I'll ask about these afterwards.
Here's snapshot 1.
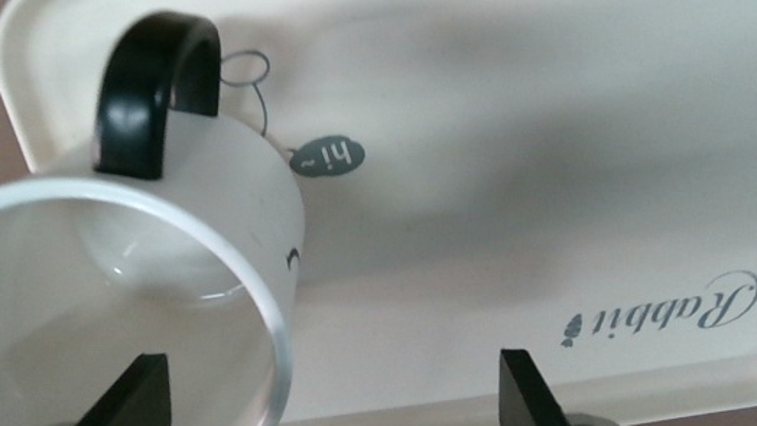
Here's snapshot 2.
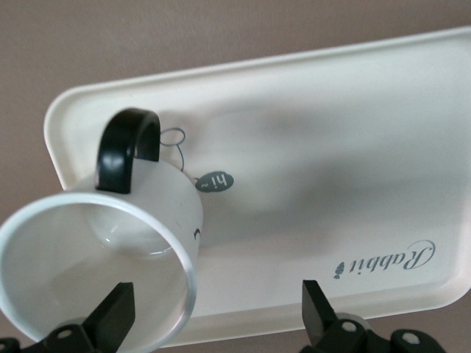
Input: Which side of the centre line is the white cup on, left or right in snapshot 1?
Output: left
